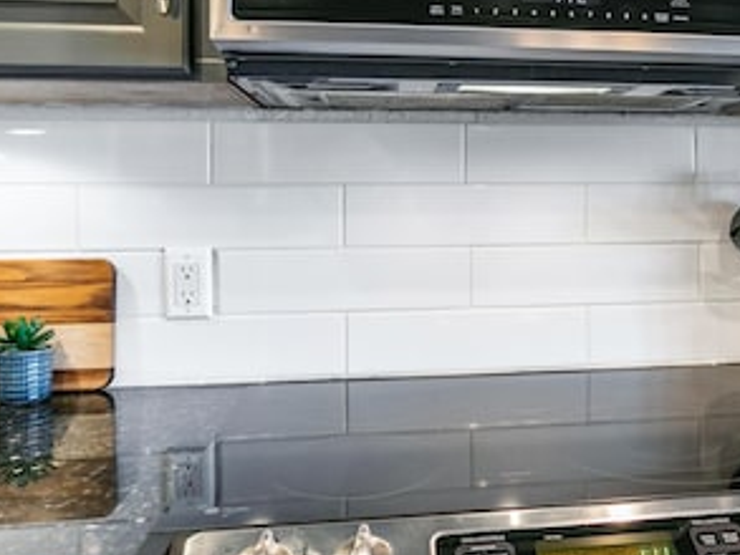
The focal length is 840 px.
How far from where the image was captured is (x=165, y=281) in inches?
55.6

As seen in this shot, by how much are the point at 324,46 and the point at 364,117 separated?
1.50ft

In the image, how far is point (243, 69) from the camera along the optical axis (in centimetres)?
99

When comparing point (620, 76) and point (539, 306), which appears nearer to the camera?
point (620, 76)

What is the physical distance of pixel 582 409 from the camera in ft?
4.00

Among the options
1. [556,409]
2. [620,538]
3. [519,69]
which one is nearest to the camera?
[620,538]

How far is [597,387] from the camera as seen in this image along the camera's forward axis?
1340 millimetres

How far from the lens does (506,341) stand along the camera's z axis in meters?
1.42

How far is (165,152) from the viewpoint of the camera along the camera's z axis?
1.39 metres

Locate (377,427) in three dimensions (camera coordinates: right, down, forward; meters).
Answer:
(0.02, 0.20, 1.19)

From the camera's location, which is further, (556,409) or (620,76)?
(556,409)

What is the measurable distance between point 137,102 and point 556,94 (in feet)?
2.08

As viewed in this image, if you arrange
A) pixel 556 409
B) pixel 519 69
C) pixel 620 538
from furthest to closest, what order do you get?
pixel 556 409, pixel 519 69, pixel 620 538

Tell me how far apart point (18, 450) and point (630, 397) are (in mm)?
830

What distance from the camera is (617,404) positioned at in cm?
124

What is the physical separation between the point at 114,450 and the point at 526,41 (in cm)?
71

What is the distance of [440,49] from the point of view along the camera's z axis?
0.92 metres

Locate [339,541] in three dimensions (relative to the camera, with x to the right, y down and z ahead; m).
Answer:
(-0.02, 0.24, 0.83)

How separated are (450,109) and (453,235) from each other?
8.2 inches

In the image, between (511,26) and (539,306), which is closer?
(511,26)

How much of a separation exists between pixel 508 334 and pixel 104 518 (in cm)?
73

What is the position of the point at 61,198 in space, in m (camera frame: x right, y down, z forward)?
(-0.47, -0.13, 1.40)

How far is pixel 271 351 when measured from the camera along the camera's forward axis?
143 centimetres
